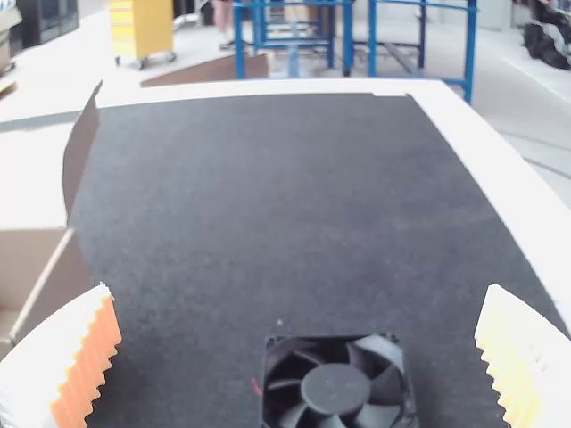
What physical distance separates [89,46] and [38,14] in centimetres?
111.8

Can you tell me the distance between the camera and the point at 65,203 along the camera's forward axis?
0.35 m

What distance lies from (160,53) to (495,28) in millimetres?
5476

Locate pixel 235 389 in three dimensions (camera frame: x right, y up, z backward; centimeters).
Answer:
(-3.9, -11.6, -32.7)

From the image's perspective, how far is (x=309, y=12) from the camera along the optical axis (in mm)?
4860

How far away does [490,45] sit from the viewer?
6.11 m

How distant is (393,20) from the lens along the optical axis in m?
5.93

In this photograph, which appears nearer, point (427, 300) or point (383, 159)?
point (427, 300)

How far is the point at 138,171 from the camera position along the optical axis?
2.123 feet

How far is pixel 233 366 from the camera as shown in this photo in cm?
34.6

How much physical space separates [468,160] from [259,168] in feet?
0.98

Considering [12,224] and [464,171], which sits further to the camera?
[464,171]

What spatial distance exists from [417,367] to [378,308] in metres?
0.07

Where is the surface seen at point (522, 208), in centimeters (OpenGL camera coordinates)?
(28.1, 2.0, -54.2)

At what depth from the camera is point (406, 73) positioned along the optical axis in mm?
3992

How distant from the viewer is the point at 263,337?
0.37m

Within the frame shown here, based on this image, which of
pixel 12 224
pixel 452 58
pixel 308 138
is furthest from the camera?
pixel 452 58

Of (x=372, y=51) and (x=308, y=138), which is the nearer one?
(x=308, y=138)

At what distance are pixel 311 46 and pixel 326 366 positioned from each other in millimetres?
4606

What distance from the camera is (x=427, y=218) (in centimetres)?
52.3

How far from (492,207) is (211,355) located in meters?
0.37

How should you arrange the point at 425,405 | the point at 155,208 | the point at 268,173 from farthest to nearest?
the point at 268,173 → the point at 155,208 → the point at 425,405

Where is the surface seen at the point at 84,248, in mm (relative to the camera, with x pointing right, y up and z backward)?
(-222, -25, -483)
